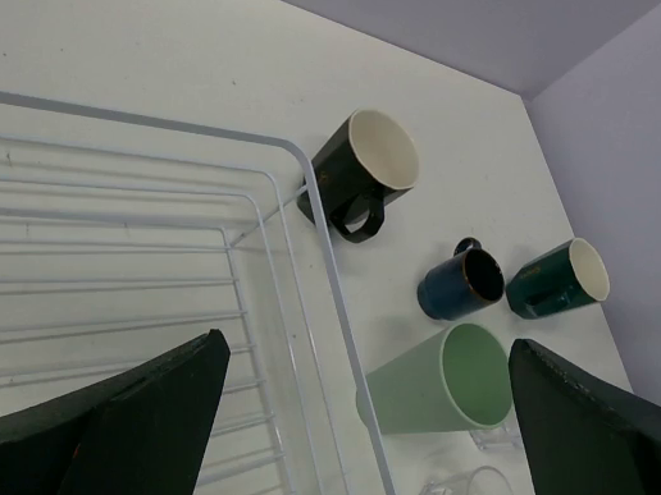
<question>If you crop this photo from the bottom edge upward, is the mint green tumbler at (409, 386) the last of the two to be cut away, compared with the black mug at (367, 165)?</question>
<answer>no</answer>
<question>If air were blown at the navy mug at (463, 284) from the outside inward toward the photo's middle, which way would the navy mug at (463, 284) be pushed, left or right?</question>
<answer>left</answer>
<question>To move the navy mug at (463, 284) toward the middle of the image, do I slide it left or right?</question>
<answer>left</answer>
